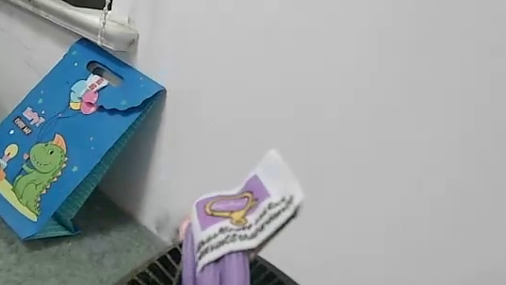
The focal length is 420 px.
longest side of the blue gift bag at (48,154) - 26.2 centimeters
